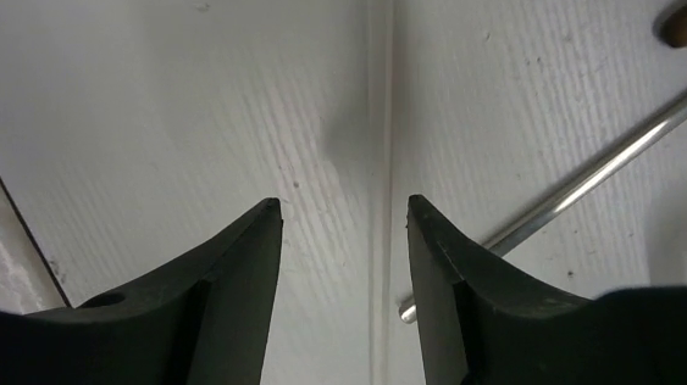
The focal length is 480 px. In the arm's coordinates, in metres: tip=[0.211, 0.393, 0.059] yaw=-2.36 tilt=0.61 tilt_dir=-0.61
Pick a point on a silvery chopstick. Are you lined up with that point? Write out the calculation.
Silvery chopstick: pixel (604, 160)
Going straight down, the gripper lands at: (357, 175)
Offset right in the image ≈ 0.084 m
Offset up in the image ≈ 0.008 m
Image right, in the arm's axes = (cos(yaw), sin(yaw)) = (cos(-2.36), sin(-2.36)) = (-0.710, -0.704)
Image up, in the arm's axes = (-sin(yaw), cos(yaw)) = (0.704, -0.710)
Move = offset right · image right + offset up · image up = 0.084 · (-0.710, -0.704) + 0.008 · (0.704, -0.710) = (-0.054, -0.065) m
Goal = tip + move = (0.211, 0.393) + (-0.054, -0.065) = (0.157, 0.328) m
Distance to move = √((-0.054)² + (-0.065)²) = 0.085 m
Lined up (within 0.02 m)? 0.085 ≥ 0.02, so no
